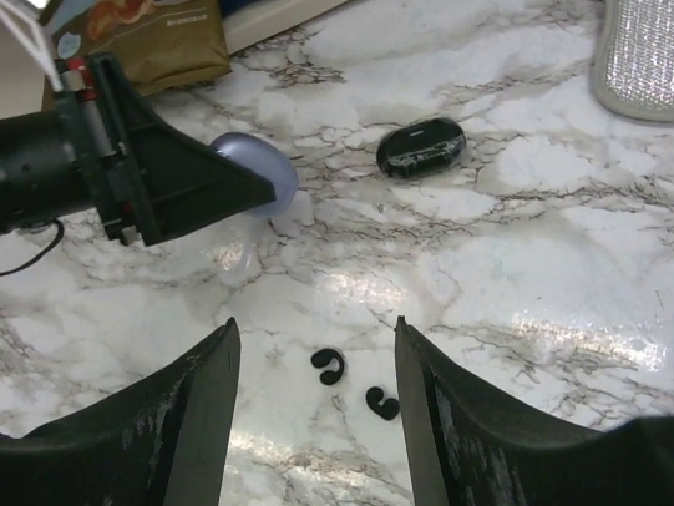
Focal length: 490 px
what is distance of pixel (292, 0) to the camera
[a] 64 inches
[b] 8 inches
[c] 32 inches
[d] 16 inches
[d] 16 inches
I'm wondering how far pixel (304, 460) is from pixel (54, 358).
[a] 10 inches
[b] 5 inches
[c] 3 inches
[a] 10 inches
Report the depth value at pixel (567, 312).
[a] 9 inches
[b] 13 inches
[b] 13 inches
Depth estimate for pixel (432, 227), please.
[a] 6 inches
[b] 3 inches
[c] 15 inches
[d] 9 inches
[c] 15 inches
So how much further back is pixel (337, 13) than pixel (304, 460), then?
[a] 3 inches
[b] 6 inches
[a] 3 inches
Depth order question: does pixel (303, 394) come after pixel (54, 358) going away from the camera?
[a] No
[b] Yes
[a] No
